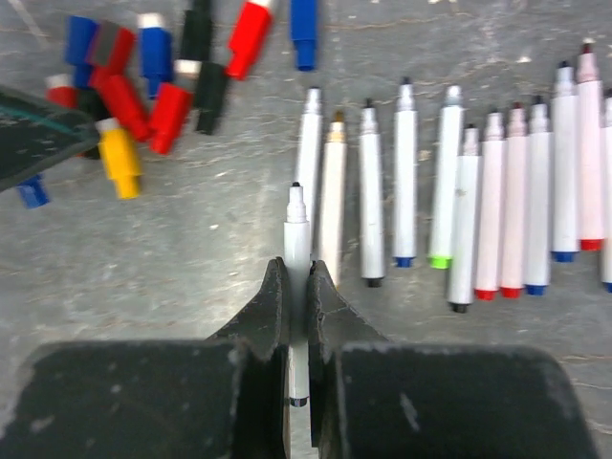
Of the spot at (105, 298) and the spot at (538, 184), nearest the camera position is the spot at (538, 184).
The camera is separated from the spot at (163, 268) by 200mm.
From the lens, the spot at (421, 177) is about 176mm away.
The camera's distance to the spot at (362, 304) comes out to 184mm.
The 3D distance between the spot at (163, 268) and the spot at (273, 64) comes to 120mm.
